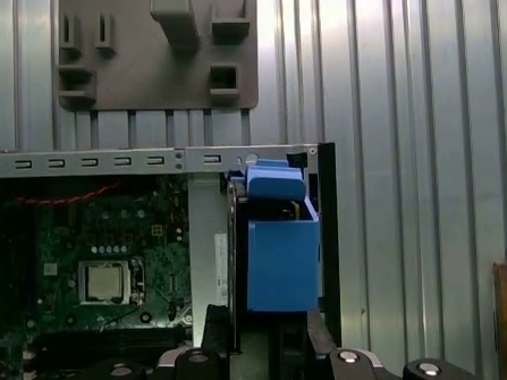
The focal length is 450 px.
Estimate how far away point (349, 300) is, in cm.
47.0
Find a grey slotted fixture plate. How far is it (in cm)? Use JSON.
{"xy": [174, 7], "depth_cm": 33.1}
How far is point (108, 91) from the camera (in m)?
0.463
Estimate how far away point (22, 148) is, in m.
0.465
